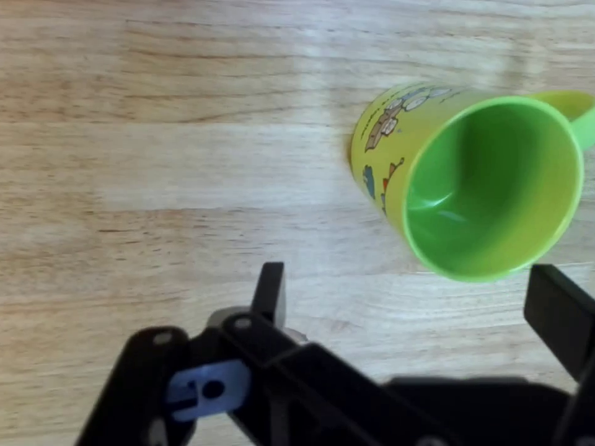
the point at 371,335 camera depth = 12.9 inches
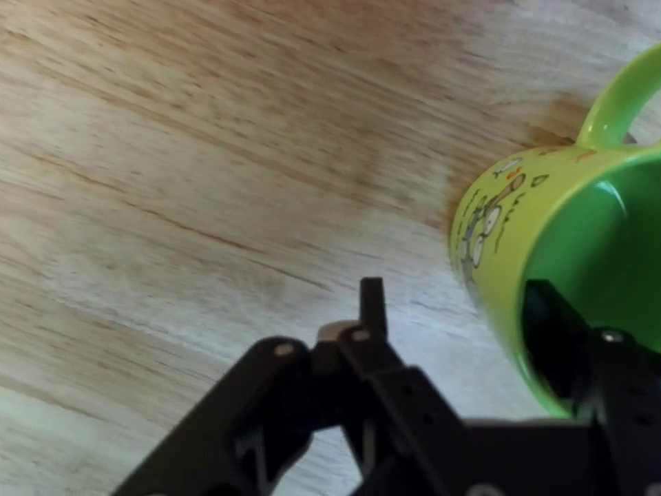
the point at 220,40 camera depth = 8.4 inches
